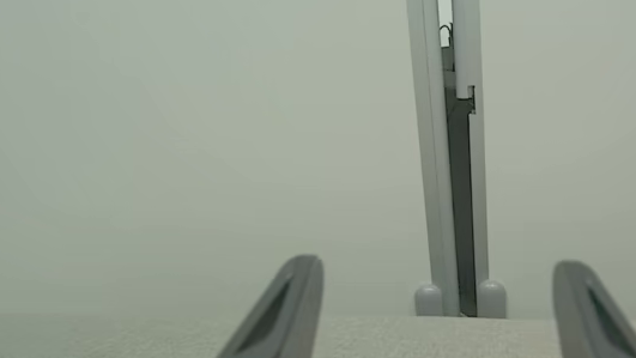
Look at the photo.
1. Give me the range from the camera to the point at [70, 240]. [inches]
~36.5in.
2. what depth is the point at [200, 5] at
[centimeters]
~76.9cm.
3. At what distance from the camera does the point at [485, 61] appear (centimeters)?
~68.0cm.
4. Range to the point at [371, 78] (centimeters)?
~72.3cm.
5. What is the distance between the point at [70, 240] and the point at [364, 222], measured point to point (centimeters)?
~44.1cm.
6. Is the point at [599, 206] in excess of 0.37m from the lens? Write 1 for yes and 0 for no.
1
